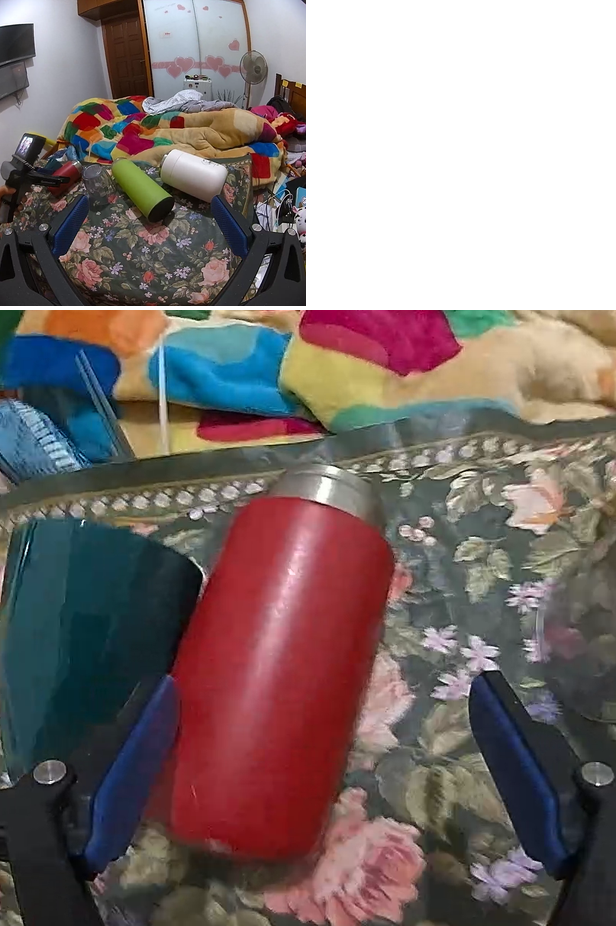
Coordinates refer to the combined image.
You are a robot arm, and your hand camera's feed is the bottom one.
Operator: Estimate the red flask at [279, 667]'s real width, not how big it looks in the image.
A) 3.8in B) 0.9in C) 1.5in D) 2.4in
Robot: D
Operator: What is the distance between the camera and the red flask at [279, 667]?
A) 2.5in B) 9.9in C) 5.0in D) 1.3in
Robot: C
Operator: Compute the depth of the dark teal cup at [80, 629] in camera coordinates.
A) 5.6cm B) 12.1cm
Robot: B
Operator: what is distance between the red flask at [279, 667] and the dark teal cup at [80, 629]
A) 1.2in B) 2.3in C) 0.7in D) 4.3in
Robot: B
